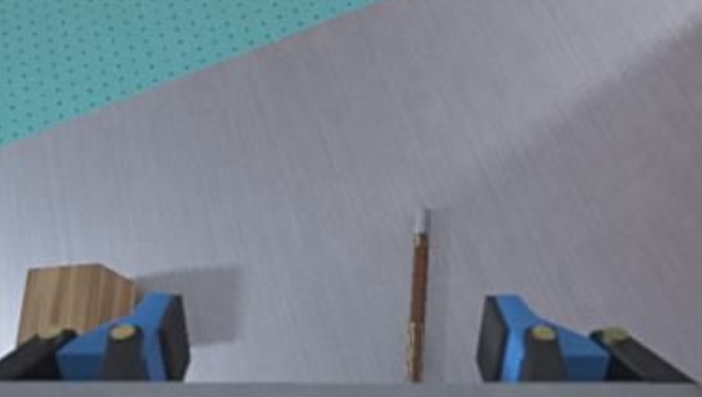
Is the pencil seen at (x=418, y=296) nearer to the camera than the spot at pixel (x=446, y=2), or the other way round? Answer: That would be the pencil seen at (x=418, y=296).
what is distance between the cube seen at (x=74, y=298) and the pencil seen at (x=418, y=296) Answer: I'd say 155 mm.
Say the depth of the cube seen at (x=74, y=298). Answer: I'd estimate 254 mm.
